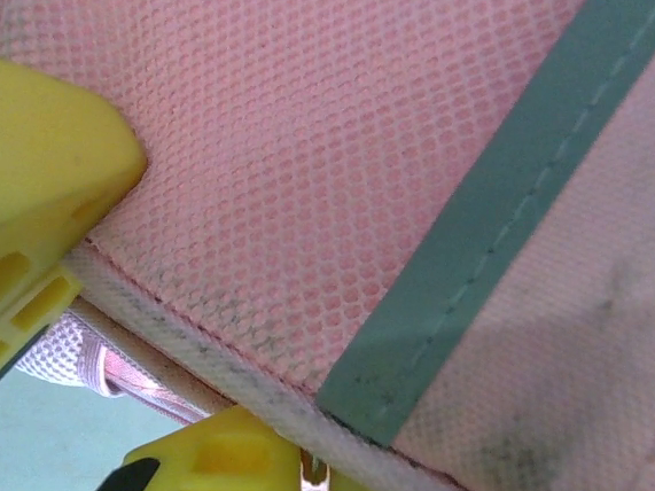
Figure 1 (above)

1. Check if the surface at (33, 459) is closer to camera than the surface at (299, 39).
No
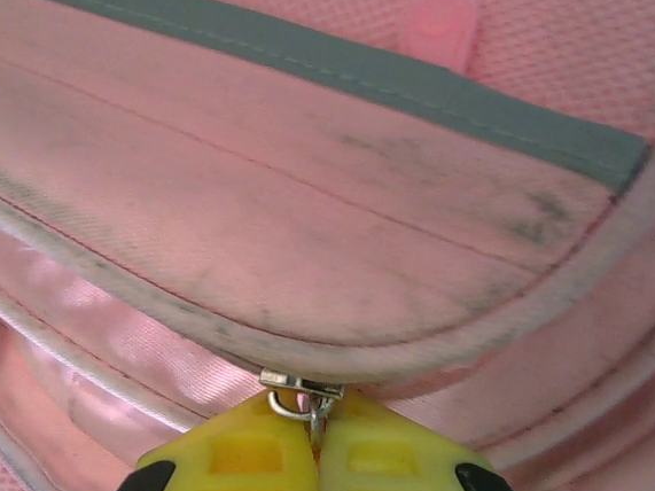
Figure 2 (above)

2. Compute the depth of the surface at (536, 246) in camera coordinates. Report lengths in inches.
2.7 inches
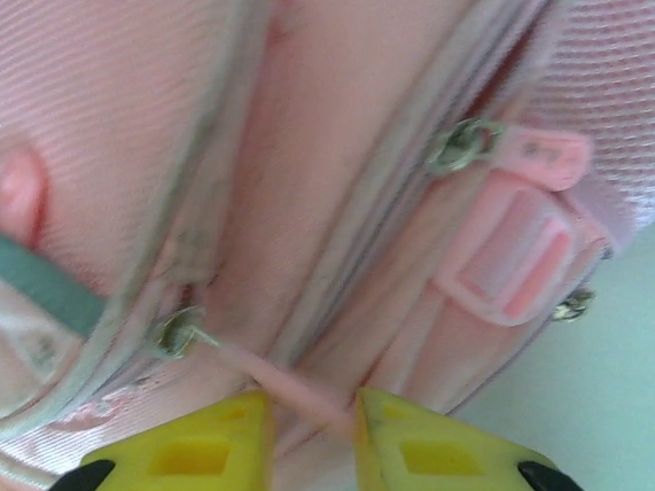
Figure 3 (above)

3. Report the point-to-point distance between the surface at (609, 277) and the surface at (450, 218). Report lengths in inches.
4.8 inches
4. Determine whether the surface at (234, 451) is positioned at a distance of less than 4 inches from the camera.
Yes
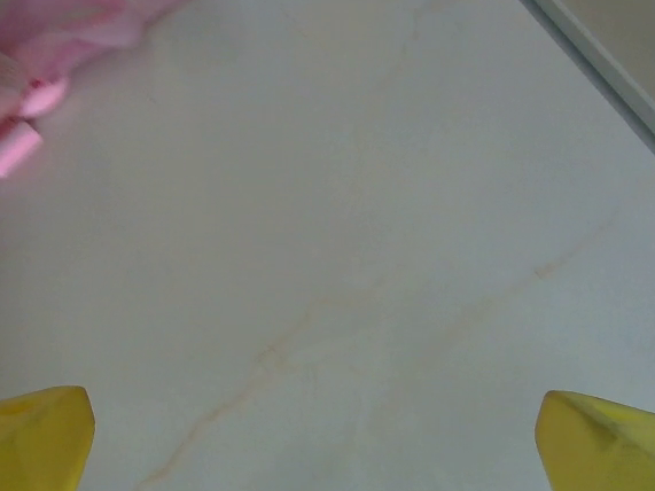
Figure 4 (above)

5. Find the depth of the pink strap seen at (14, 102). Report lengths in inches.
7.1 inches
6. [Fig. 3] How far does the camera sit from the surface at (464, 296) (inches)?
3.8 inches
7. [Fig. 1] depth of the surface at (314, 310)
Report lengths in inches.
2.5 inches
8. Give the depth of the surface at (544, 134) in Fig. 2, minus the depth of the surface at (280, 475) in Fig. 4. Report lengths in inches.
-2.7 inches
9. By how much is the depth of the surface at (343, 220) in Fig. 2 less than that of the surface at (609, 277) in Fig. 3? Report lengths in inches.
4.1 inches
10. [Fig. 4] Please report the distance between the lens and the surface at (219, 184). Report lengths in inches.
7.7 inches
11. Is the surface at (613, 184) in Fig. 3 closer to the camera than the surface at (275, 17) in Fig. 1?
No
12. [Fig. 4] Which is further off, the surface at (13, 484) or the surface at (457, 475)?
The surface at (457, 475)
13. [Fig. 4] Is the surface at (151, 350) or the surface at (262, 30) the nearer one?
The surface at (151, 350)
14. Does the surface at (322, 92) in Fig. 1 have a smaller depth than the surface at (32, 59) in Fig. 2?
Yes
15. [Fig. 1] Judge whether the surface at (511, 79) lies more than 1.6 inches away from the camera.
Yes
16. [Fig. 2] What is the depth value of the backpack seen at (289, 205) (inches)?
3.1 inches
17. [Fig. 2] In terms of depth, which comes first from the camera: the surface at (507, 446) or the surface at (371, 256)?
The surface at (371, 256)
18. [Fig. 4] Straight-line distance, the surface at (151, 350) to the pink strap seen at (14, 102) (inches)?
4.8 inches
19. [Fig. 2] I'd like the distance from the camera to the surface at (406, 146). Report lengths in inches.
3.2 inches
